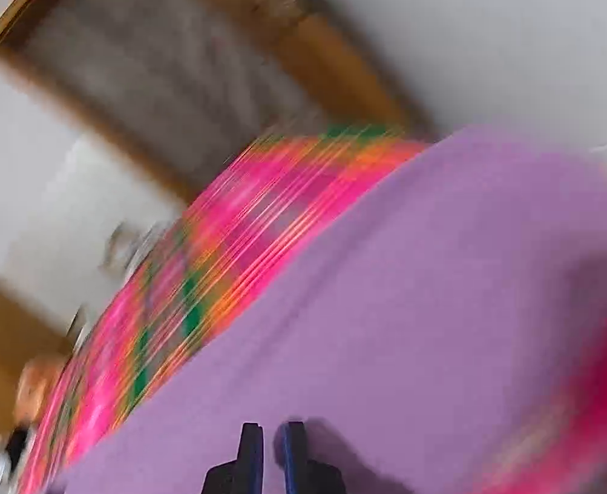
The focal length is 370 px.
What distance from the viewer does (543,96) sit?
2.241 feet

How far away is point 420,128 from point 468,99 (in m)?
0.442

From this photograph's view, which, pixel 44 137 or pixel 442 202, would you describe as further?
pixel 44 137

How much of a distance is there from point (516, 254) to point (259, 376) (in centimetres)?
12.6

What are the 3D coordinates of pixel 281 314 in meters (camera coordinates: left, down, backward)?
(0.011, 0.034, -0.189)

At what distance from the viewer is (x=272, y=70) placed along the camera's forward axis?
5.961ft

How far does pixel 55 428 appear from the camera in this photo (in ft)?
1.469

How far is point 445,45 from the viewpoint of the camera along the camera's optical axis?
2.792 ft

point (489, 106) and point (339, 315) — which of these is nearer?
point (339, 315)

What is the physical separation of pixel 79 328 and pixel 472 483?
2067mm

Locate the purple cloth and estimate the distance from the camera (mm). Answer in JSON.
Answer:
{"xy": [429, 299], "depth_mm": 137}

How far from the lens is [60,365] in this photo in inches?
46.71

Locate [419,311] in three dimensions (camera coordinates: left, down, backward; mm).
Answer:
(-44, 23, -136)

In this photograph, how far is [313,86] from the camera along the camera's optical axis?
4.666 feet

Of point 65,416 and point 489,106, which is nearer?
point 65,416

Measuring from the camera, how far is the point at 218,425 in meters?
0.161

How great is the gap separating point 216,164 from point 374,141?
1.751 meters

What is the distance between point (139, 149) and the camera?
5.529ft
